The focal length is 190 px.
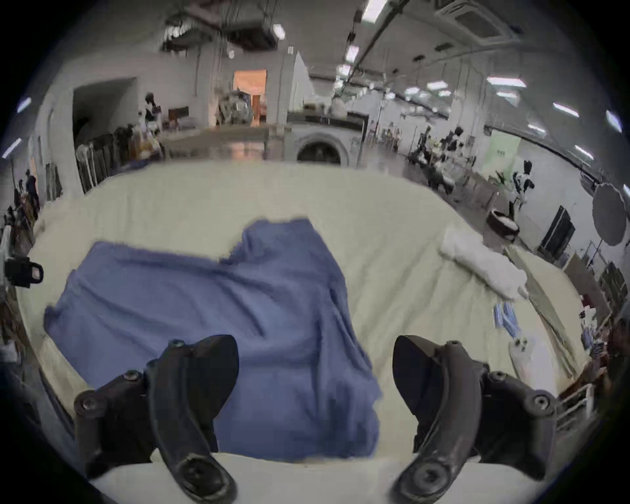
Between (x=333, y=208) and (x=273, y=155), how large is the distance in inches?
43.77

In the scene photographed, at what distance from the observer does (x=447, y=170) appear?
3.22 meters

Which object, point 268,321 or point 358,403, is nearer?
point 358,403

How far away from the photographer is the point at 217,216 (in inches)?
16.58

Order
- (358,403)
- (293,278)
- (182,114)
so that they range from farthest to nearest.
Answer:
(182,114) → (293,278) → (358,403)

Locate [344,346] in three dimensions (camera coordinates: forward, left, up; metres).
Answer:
(0.214, -0.037, -0.119)

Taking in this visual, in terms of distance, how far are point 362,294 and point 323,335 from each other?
0.11 meters

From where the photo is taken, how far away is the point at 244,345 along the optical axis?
20.2cm

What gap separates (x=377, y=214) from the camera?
0.52 m

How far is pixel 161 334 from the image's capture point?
193 mm

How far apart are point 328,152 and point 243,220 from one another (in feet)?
3.90

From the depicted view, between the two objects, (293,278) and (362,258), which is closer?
(293,278)

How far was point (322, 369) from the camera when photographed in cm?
18.8

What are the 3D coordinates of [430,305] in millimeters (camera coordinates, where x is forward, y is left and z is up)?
(286, -208, -97)

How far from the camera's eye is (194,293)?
253mm

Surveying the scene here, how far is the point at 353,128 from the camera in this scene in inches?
46.31

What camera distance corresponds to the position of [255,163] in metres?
0.80

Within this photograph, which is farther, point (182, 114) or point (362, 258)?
point (182, 114)

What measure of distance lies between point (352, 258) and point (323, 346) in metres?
0.20

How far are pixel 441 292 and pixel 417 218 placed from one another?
316 mm

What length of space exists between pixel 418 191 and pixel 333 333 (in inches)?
34.59

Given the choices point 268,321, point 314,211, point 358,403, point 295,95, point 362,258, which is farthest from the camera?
point 295,95

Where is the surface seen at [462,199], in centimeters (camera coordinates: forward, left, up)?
(338.9, -348.3, 124.9)
